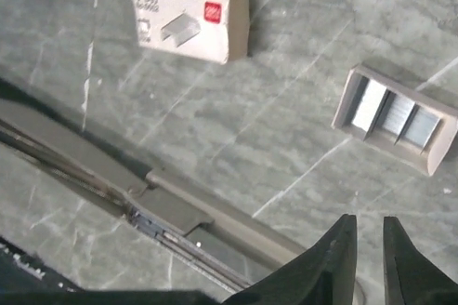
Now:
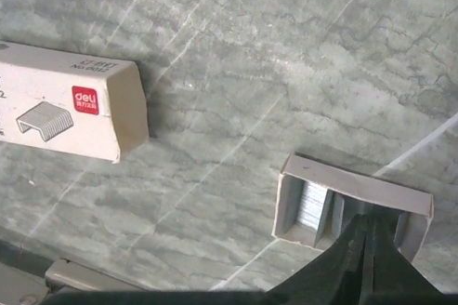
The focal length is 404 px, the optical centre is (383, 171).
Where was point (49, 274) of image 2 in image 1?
[148, 177]
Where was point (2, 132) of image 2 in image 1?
[149, 39]
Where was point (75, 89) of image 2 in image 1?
[207, 4]
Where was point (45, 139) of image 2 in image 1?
[178, 44]
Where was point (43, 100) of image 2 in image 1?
[183, 13]
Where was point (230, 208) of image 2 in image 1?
[298, 120]
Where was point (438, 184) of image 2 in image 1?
out of view
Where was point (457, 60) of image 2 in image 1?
out of view
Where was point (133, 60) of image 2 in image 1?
out of view
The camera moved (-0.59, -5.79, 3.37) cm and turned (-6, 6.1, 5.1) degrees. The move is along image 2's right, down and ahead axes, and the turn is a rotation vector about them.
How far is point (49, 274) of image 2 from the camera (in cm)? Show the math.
In image 1: (148, 177)
Lens distortion: too large to triangulate
Depth by eye ≈ 19.3 cm
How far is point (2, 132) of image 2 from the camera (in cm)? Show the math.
In image 1: (149, 39)
Lens distortion: too large to triangulate
Depth by eye ≈ 13.9 cm
